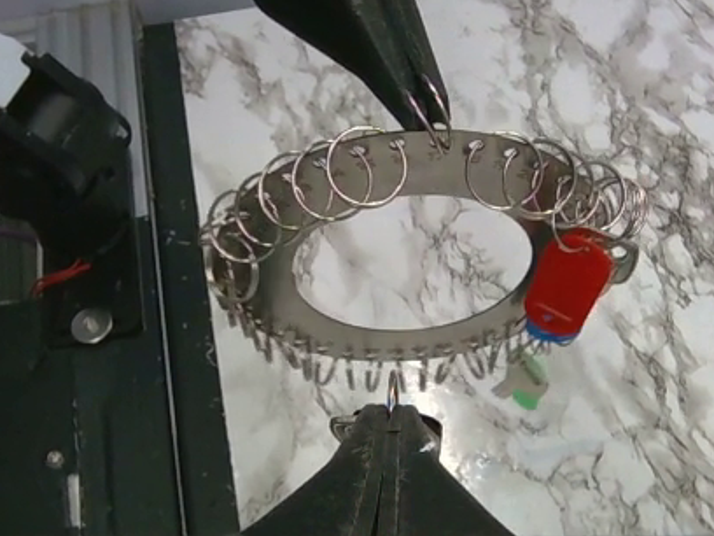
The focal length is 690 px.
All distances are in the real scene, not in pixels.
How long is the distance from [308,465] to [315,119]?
0.318 metres

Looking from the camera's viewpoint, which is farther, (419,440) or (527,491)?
(527,491)

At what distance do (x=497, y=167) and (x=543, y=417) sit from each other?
0.313 meters

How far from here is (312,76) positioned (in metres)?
0.668

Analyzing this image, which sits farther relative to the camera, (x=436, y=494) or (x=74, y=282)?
(x=74, y=282)

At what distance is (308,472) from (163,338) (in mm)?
155

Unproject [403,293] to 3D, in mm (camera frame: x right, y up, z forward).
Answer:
(36, -20, 529)

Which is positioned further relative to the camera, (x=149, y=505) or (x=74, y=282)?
(x=74, y=282)

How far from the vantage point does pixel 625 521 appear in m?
0.421

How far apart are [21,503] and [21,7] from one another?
1.660 feet

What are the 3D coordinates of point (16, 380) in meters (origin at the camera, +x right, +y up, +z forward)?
(-0.243, -0.082, 0.508)

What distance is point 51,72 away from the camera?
1.511 feet

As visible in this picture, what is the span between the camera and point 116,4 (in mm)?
740

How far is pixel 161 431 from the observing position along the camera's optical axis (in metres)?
0.481

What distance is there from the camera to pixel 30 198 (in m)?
0.479

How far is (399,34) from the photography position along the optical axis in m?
0.183

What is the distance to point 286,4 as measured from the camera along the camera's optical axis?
21.3cm
